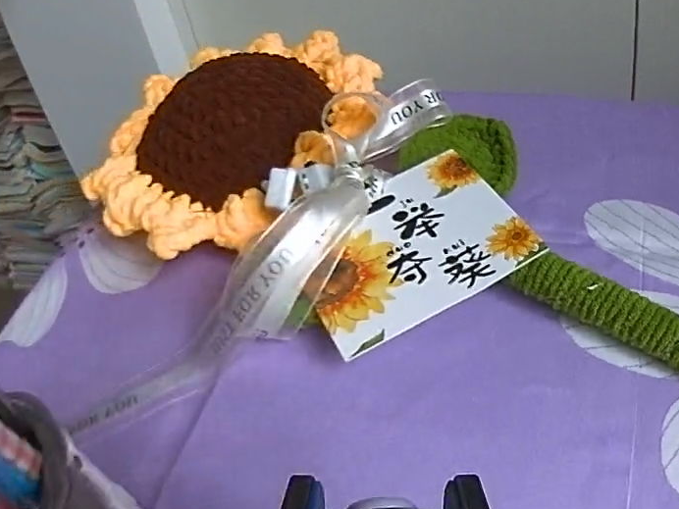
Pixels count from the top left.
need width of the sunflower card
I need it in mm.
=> Probably around 107 millimetres.
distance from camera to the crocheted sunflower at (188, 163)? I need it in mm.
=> Somewhere near 335 millimetres.
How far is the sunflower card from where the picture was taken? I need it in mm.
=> About 293 millimetres from the camera.
